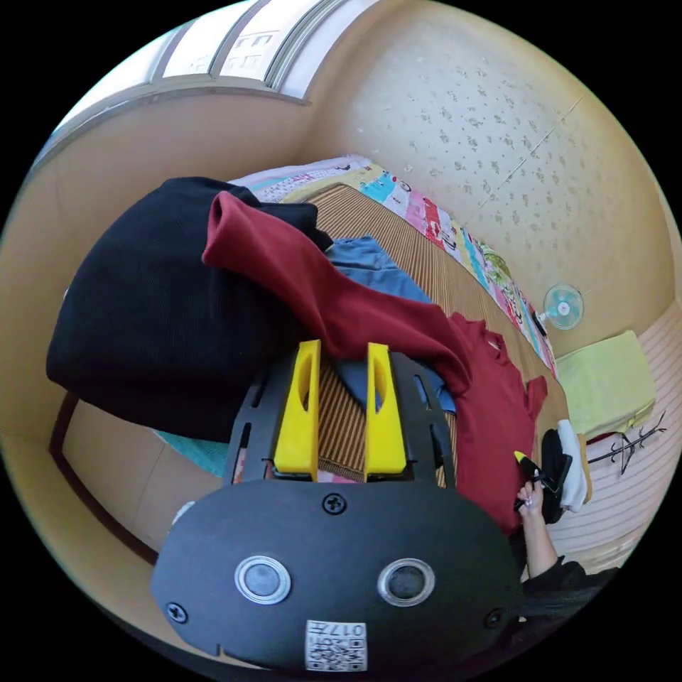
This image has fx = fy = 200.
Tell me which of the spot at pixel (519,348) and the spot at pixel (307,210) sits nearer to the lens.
The spot at pixel (307,210).
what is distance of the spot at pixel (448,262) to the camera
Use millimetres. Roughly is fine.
About 652 mm from the camera.
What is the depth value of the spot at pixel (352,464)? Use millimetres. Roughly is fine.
It's about 227 mm away.
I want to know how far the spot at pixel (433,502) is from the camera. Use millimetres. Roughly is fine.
It's roughly 44 mm from the lens.
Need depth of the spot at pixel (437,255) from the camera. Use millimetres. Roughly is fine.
That's 633 mm.
